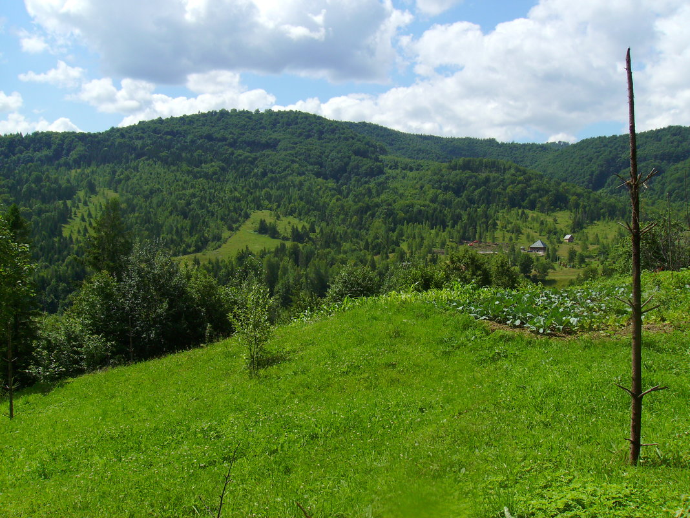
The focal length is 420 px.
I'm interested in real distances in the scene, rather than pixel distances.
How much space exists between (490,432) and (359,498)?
116 inches

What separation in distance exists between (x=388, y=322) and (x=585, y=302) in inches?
287

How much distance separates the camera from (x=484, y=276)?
62.2m

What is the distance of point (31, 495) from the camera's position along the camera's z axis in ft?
27.7

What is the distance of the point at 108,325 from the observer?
28.8m

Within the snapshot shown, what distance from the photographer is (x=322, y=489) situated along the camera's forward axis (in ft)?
22.5

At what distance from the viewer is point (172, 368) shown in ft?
62.7

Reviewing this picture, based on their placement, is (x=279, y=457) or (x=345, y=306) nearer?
(x=279, y=457)

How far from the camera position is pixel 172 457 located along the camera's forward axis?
9133 mm

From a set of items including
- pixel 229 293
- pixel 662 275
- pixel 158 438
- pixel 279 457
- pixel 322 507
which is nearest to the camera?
pixel 322 507

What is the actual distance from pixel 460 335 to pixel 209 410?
27.3 ft

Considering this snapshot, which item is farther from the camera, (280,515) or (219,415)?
(219,415)

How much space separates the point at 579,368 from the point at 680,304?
7.09 m

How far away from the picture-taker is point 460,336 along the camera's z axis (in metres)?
14.3

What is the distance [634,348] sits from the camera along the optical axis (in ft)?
15.6

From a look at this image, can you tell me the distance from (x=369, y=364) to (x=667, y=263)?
3588cm

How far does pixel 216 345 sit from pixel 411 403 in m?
15.2

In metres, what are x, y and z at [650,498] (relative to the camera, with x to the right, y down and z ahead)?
(3.41, 2.67, 4.71)

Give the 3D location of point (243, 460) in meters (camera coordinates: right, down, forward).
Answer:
(-2.04, 4.07, 8.51)

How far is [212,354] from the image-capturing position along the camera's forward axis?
19953 mm

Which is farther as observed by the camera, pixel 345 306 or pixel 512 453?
pixel 345 306

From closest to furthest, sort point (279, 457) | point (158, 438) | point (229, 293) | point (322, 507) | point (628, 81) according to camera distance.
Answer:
point (628, 81)
point (322, 507)
point (279, 457)
point (158, 438)
point (229, 293)

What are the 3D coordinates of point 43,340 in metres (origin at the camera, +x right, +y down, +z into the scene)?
(-19.68, 5.32, 27.55)
